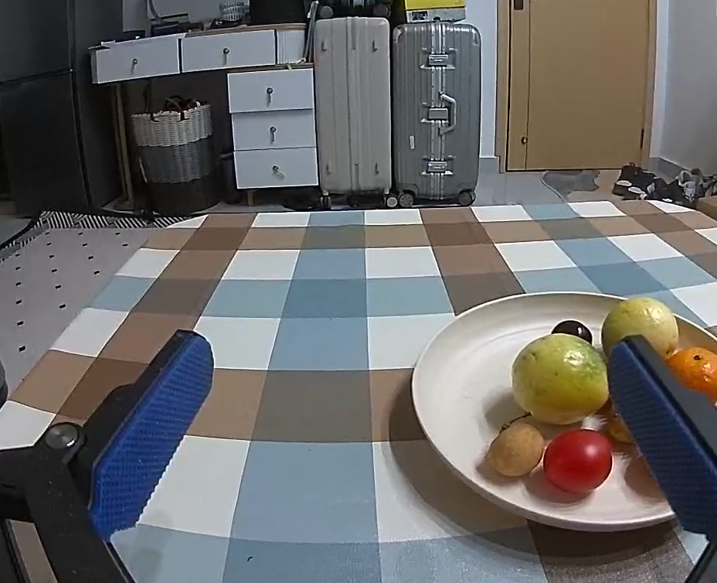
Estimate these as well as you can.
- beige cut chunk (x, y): No beige cut chunk visible
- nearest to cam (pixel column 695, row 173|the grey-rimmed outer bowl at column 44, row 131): No grey-rimmed outer bowl in this image
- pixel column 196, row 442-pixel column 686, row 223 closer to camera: pixel column 196, row 442
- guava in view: Yes
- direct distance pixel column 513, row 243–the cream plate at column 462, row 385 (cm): 31
